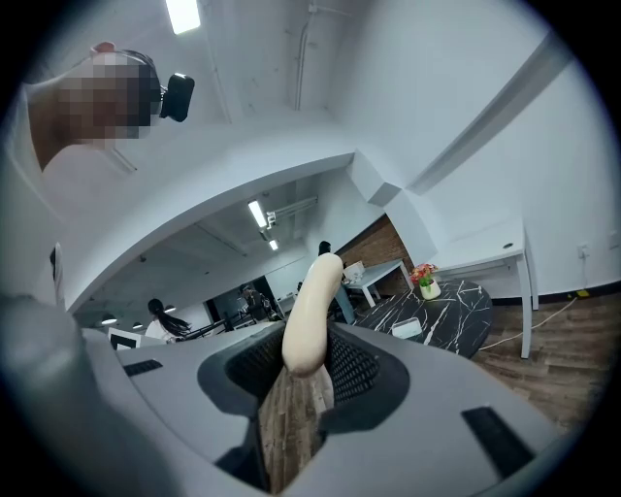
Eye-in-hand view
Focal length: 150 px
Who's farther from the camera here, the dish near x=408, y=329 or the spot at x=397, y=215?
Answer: The spot at x=397, y=215 is farther.
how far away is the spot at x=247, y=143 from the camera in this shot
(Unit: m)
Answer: About 1.32 m.
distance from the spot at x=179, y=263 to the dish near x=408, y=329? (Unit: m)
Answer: I get 5.82 m.
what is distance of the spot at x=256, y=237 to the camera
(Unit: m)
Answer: It's about 5.06 m away.
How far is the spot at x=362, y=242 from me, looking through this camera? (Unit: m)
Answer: Maybe 2.78 m.
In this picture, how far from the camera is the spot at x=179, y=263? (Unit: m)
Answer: The spot at x=179, y=263 sits about 3.92 m away.
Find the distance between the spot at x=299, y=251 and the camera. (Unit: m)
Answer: The spot at x=299, y=251 sits about 5.81 m away.
